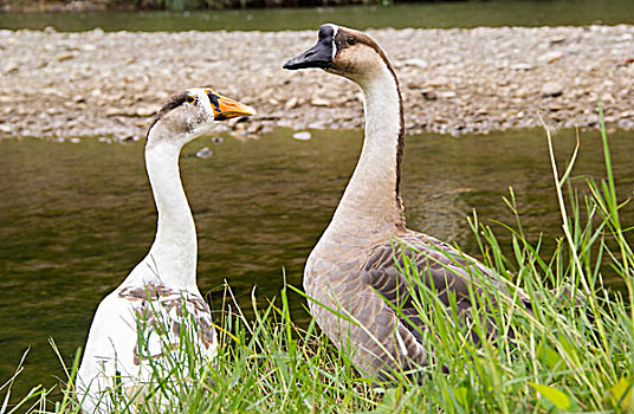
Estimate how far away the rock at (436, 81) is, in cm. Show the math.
Opposite edges: (424, 83), (449, 81)
Actual size ≈ 38.2 cm
Size in pixels = sqrt((449 - 424)^2 + (83 - 81)^2) = 25 px
Focal length ≈ 830 px
Distance = focal length * actual size / size in pixels = 830 * 38.2 / 25 = 1268.2 cm
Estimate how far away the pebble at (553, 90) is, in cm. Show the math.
Opposite edges: (541, 89), (563, 89)
Actual size ≈ 32.5 cm
Size in pixels = 563 - 541 = 22 px
Distance = focal length * actual size / size in pixels = 830 * 32.5 / 22 = 1226.1 cm
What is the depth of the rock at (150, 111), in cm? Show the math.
Opposite edges: (135, 112), (161, 107)
Actual size ≈ 39.5 cm
Size in pixels = sqrt((161 - 135)^2 + (112 - 107)^2) = 26 px
Distance = focal length * actual size / size in pixels = 830 * 39.5 / 26 = 1261.0 cm
